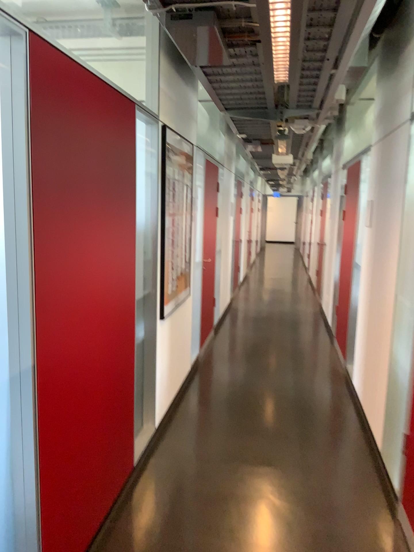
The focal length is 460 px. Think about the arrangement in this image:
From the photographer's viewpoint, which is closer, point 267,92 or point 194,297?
point 267,92

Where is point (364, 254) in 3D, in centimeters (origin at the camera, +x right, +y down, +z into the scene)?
(128, -13, 371)

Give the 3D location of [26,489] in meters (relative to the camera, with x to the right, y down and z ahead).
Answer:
(-0.64, 0.78, 1.63)

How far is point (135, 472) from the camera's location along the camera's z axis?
2.73 meters

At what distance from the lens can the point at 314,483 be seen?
273 cm

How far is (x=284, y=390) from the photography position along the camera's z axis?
13.4ft

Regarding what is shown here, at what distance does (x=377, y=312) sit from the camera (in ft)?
9.98

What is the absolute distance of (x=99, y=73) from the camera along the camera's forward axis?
201 centimetres

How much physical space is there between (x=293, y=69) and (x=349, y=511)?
7.55ft

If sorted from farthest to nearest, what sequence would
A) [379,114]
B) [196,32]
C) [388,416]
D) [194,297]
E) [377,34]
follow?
1. [194,297]
2. [379,114]
3. [377,34]
4. [388,416]
5. [196,32]

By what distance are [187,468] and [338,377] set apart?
2067mm

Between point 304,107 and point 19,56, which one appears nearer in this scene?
point 19,56

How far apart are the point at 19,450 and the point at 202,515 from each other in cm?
122

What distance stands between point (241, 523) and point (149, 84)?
252cm

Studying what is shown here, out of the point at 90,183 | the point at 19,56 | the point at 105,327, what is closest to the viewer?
the point at 19,56

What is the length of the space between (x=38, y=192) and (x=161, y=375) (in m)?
2.14

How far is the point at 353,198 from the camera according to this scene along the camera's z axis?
4324mm

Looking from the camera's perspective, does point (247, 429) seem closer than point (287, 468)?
No

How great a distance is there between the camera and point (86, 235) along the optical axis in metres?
1.92

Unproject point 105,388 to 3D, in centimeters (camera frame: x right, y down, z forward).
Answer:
(-50, 59, 229)

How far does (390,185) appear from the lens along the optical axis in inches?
115

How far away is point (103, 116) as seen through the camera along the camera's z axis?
6.72ft

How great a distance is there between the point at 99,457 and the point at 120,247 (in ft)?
3.40
